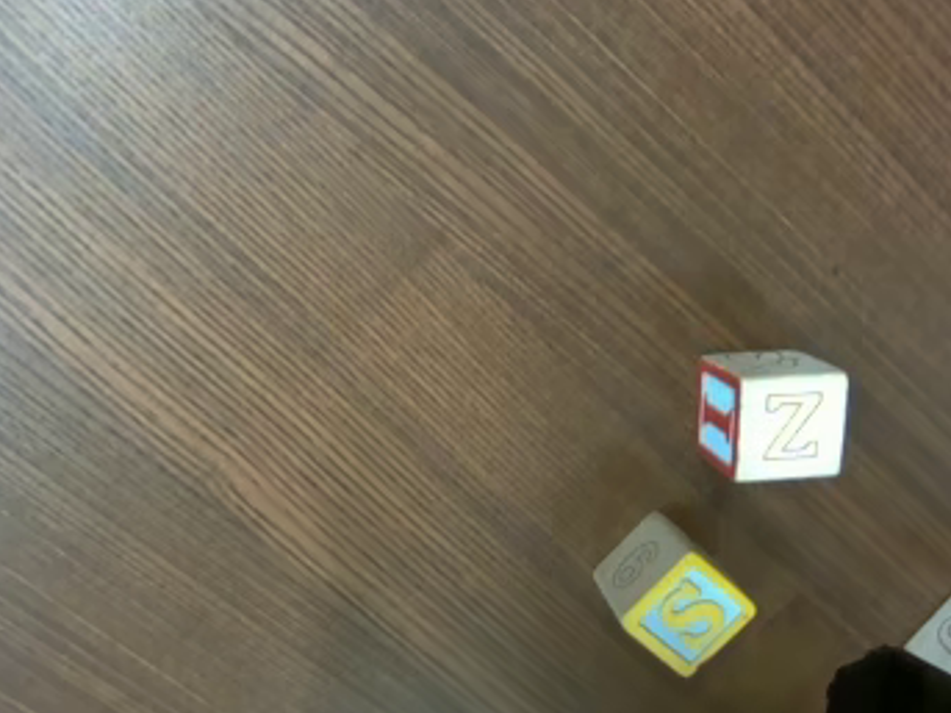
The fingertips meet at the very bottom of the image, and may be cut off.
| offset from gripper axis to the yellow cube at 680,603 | 73 mm right and 96 mm down |
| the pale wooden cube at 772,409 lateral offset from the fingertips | 95 mm right |
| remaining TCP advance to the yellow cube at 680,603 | 130 mm |
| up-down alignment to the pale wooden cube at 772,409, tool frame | 42 mm down |
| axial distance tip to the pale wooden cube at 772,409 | 145 mm |
